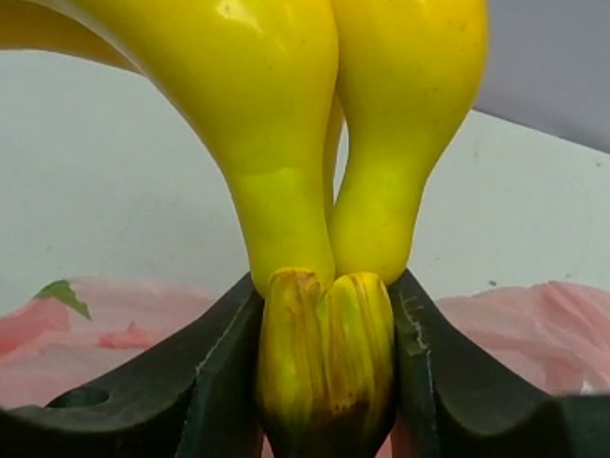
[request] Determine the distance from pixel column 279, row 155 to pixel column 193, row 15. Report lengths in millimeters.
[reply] 25 mm
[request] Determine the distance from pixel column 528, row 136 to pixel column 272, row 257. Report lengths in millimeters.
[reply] 651 mm
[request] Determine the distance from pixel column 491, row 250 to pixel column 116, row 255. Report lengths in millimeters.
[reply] 349 mm
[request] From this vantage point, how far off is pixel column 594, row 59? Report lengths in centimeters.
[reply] 63 cm
